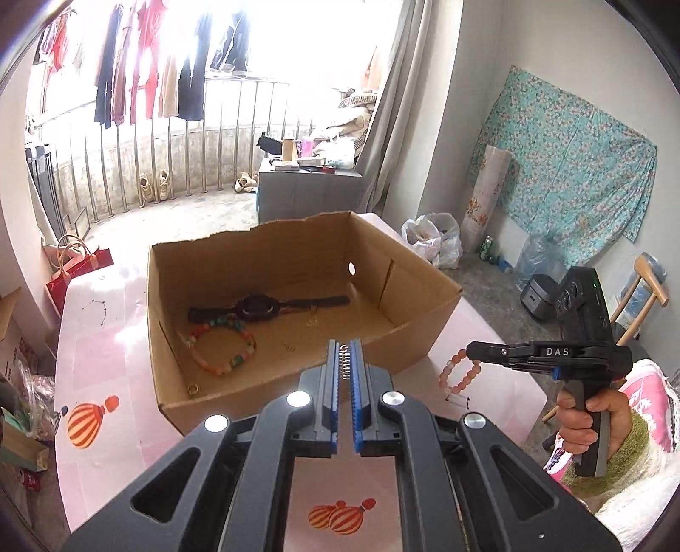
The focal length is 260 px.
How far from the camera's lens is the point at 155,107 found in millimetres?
1034

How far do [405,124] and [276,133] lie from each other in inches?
44.93

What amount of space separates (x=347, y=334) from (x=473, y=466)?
11.08 inches

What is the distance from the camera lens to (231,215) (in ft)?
5.037

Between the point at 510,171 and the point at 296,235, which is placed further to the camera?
the point at 510,171

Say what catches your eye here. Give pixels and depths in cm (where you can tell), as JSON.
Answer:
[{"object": "pink bead bracelet", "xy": [459, 373]}, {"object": "black watch", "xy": [259, 307], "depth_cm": 31.7}, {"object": "table", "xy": [106, 373]}, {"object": "box", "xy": [294, 372]}, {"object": "small ring", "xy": [192, 390]}]

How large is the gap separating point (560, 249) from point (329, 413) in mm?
1768

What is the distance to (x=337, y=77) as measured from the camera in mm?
1747

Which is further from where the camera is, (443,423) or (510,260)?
(510,260)

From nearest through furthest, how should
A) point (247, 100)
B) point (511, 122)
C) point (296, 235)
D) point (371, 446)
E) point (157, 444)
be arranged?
point (371, 446) → point (157, 444) → point (296, 235) → point (511, 122) → point (247, 100)

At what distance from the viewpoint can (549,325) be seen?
1.113 metres

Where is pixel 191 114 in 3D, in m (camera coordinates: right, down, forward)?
(-0.836, -0.961, 1.054)

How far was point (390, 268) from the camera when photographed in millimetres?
327

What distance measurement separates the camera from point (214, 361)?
25.4 cm

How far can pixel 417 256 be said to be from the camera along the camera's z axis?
0.291 metres

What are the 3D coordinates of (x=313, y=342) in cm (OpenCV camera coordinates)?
(-3.2, 6.9, 30.8)

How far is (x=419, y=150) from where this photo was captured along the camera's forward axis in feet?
4.256

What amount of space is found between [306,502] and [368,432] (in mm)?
173
